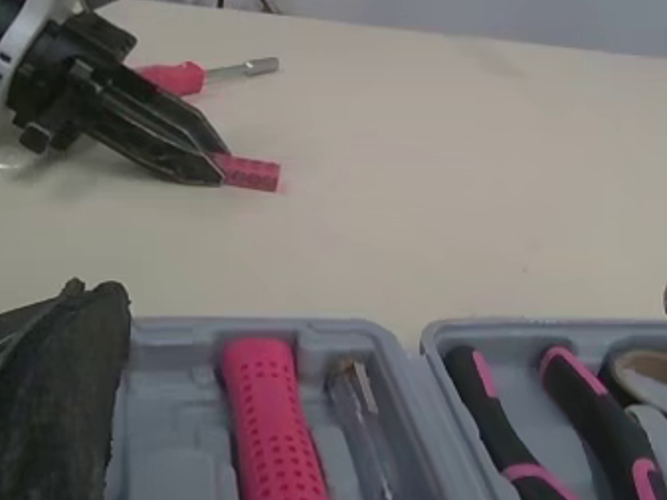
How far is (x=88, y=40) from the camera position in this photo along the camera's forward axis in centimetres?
36.7

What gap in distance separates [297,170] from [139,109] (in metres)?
0.092

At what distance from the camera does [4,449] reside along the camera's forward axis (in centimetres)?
6.5

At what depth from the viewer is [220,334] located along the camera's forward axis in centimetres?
25.7

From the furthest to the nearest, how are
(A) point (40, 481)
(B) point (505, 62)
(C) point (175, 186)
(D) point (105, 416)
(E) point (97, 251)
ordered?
1. (B) point (505, 62)
2. (C) point (175, 186)
3. (E) point (97, 251)
4. (D) point (105, 416)
5. (A) point (40, 481)

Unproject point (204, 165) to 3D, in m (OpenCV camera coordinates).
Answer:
(-0.064, -0.043, 0.388)

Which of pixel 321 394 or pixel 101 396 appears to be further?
pixel 321 394

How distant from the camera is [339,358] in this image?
0.261 m

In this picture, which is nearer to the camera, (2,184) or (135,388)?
(135,388)

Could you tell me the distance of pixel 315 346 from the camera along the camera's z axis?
0.849 feet

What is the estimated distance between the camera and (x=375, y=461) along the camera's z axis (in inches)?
8.93

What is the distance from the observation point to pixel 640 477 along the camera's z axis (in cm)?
22.8

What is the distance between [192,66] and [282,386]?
305mm

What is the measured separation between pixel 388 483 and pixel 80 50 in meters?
0.251

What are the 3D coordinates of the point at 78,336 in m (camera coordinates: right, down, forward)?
(-0.028, 0.009, 0.085)

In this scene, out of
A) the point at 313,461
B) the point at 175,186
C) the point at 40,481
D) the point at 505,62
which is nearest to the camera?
the point at 40,481

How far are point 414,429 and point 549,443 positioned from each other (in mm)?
50

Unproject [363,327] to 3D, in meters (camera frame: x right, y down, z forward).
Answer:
(0.011, 0.026, 0.268)

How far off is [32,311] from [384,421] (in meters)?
0.171

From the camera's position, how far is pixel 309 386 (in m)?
0.254

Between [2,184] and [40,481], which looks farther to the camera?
[2,184]

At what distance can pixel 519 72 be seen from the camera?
2.240 feet

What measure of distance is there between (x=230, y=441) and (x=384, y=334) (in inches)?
2.65
